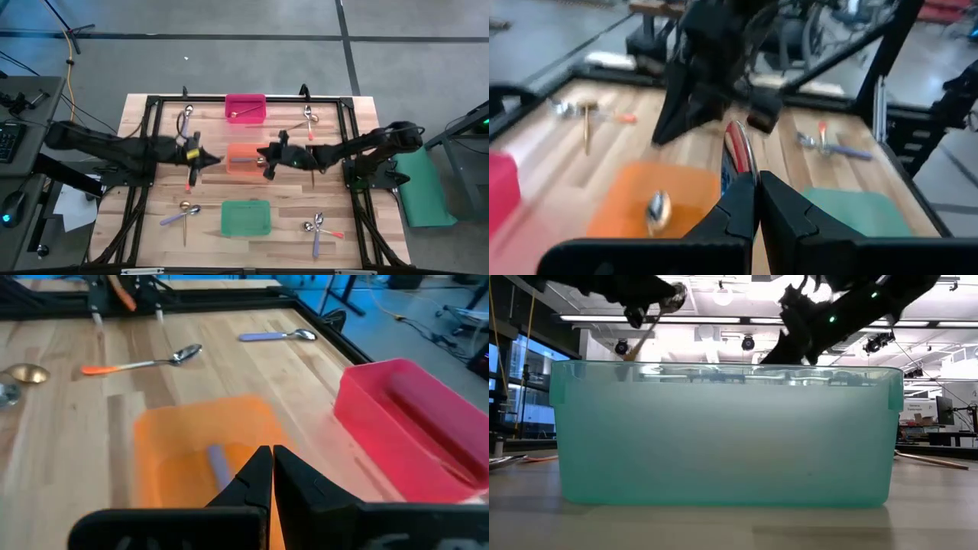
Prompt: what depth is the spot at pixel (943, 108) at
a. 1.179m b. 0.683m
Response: b

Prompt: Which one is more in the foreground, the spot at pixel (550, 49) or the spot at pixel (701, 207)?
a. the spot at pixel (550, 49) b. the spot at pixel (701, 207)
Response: b

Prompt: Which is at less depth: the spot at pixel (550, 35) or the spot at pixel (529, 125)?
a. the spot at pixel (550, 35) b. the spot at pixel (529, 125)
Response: b

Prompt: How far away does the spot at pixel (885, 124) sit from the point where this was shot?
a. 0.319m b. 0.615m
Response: b

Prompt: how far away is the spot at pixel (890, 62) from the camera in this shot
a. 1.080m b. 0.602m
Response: b

